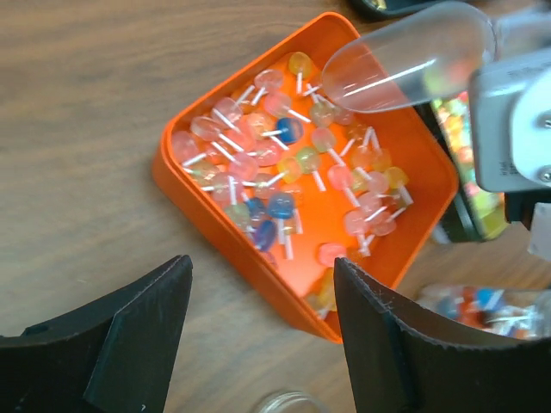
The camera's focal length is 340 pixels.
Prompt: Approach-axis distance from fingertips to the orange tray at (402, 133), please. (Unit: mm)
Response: It's 166mm.

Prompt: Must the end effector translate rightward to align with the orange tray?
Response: Yes.

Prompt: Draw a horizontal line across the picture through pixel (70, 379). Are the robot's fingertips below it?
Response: No.

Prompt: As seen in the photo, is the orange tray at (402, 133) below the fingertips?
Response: No.

